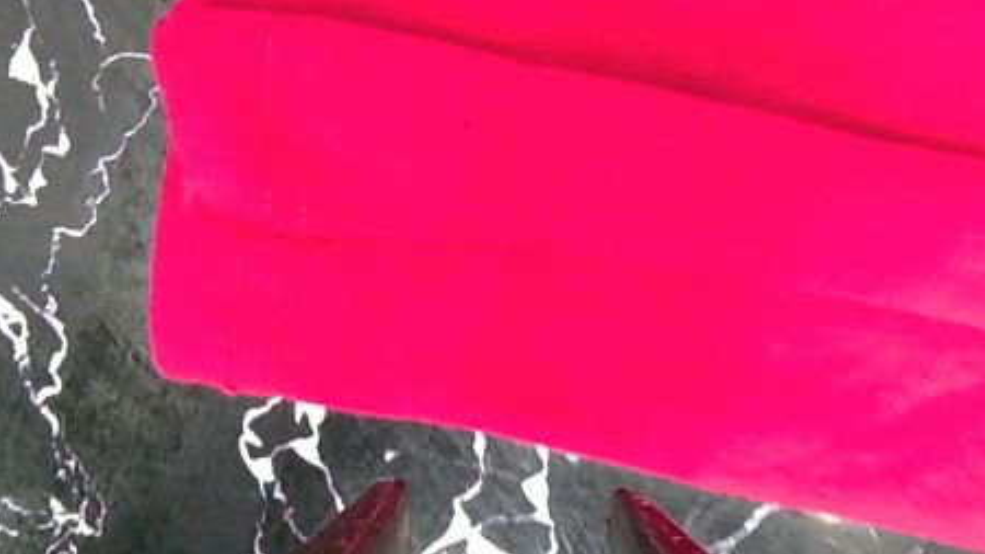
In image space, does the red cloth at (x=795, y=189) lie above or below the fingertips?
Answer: above
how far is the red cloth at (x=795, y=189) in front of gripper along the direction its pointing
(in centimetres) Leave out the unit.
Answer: 3.9
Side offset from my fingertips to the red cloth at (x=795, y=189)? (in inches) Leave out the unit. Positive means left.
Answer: -1.9
